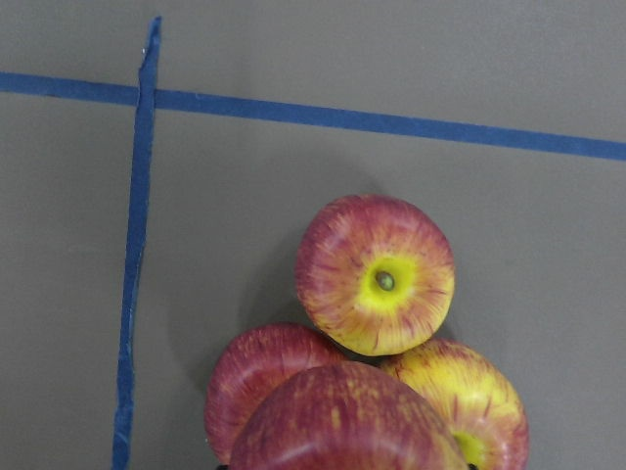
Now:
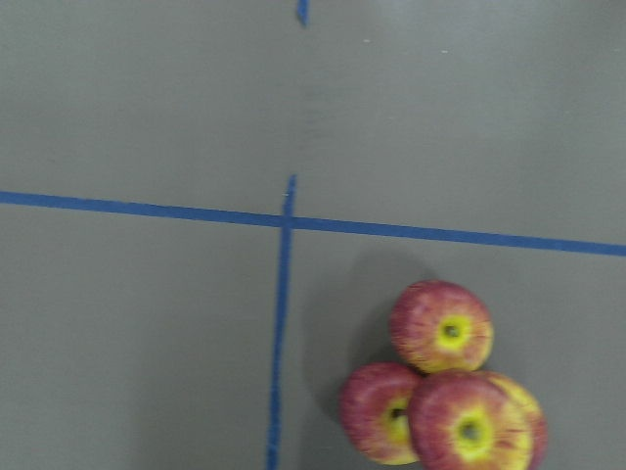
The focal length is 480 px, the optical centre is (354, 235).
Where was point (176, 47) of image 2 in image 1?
out of view
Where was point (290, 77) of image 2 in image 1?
out of view
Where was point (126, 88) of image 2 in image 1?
out of view
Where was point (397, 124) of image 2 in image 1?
out of view
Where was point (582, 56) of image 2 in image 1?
out of view
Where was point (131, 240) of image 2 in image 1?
out of view
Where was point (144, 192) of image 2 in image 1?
out of view
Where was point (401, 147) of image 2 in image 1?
out of view
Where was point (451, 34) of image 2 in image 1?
out of view
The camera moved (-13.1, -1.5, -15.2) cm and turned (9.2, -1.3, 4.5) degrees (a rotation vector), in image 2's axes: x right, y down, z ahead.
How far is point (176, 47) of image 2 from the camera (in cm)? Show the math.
In image 1: out of view, so can't triangulate
Depth ≈ 36.3 cm
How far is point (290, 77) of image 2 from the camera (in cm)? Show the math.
In image 1: out of view, so can't triangulate
Depth ≈ 36.4 cm
